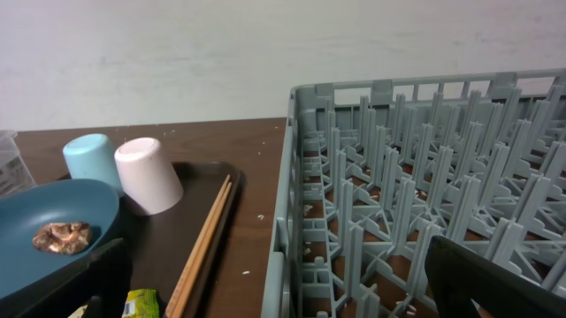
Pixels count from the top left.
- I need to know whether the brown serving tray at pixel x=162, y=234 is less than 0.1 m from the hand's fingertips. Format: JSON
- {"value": false}
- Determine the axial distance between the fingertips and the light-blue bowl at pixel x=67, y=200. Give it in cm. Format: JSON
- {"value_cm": 23.9}
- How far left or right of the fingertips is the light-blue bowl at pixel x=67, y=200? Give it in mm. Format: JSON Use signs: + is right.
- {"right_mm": -277}
